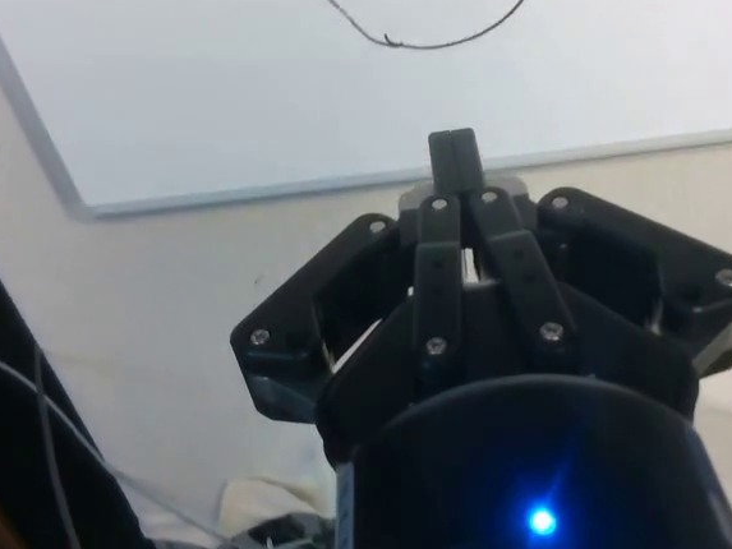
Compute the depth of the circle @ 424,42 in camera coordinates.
Depth: 51.9 centimetres.
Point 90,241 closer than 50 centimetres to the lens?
No
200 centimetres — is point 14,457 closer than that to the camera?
Yes
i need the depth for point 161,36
Its depth is about 52.3 centimetres.
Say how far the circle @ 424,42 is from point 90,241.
About 32.4 centimetres apart.
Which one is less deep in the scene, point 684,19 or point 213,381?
It looks like point 684,19 is nearer.
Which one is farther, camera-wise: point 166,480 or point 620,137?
Looks like point 166,480.
